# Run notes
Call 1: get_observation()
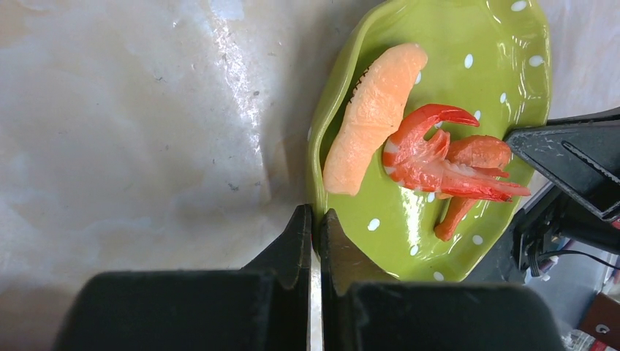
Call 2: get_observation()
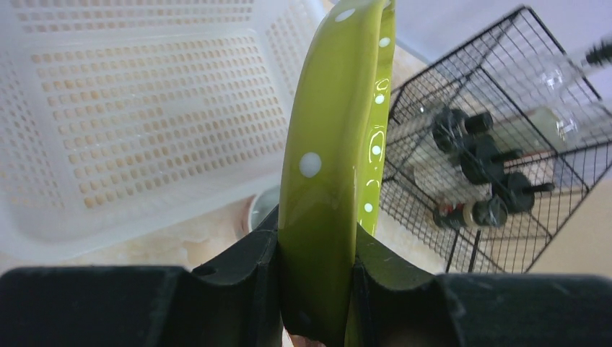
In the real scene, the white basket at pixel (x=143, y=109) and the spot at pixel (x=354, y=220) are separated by thirty-five centimetres, point to point.
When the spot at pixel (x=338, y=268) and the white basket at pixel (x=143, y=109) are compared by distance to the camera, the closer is the spot at pixel (x=338, y=268).
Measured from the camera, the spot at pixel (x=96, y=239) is twenty-three centimetres away.
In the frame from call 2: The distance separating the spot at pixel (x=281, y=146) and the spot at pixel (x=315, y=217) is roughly thirty-five centimetres.
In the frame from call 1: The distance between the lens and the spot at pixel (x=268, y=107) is thirteen centimetres.
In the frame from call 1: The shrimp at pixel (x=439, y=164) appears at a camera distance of sixteen centimetres.
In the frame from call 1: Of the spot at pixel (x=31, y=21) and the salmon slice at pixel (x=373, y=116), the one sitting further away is the salmon slice at pixel (x=373, y=116).
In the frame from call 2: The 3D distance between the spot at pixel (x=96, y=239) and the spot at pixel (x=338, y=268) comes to twenty-two centimetres.
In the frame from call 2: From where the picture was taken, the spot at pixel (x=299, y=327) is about nine centimetres away.
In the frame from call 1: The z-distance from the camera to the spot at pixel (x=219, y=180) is thirteen centimetres.
